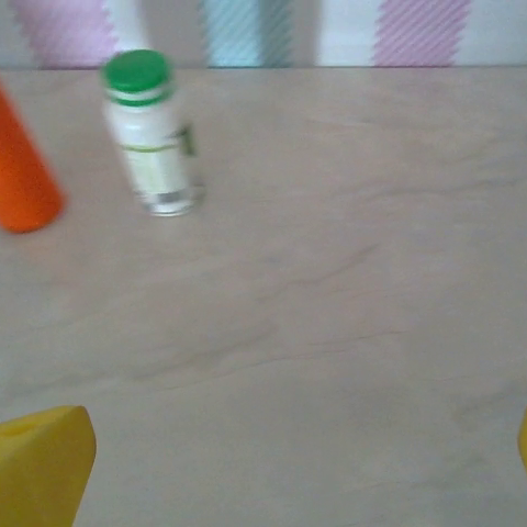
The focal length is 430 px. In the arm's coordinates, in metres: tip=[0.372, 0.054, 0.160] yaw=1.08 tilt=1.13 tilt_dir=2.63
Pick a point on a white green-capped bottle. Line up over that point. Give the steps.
White green-capped bottle: pixel (150, 137)
Going straight down, the gripper lands at: (293, 526)
Gap right in the image ≈ -0.093 m
Gap up in the image ≈ 0.199 m
Image right, in the arm's axes = (cos(yaw), sin(yaw)) = (cos(1.08), sin(1.08)) = (0.471, 0.882)
Image up, in the arm's axes = (-sin(yaw), cos(yaw)) = (-0.882, 0.471)
Move = gap right × image right + gap up × image up = -0.093 × (0.471, 0.882) + 0.199 × (-0.882, 0.471) = (-0.219, 0.012) m
Goal = tip + move = (0.372, 0.054) + (-0.219, 0.012) = (0.153, 0.066) m
Length of the move = √((-0.219)² + 0.012²) = 0.219 m
Lined up to begin with (within 0.02 m)? 0.219 ≥ 0.02, so no
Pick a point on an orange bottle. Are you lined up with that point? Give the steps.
Orange bottle: pixel (1, 147)
Going straight down, the gripper lands at: (293, 526)
Gap right in the image ≈ -0.183 m
Gap up in the image ≈ 0.190 m
Image right, in the arm's axes = (cos(yaw), sin(yaw)) = (cos(1.08), sin(1.08)) = (0.471, 0.882)
Image up, in the arm's axes = (-sin(yaw), cos(yaw)) = (-0.882, 0.471)
Move = gap right × image right + gap up × image up = -0.183 × (0.471, 0.882) + 0.190 × (-0.882, 0.471) = (-0.254, -0.072) m
Goal = tip + move = (0.372, 0.054) + (-0.254, -0.072) = (0.118, -0.018) m
Length of the move = √((-0.254)² + (-0.072)²) = 0.264 m
Lined up (within 0.02 m)? 0.264 ≥ 0.02, so no
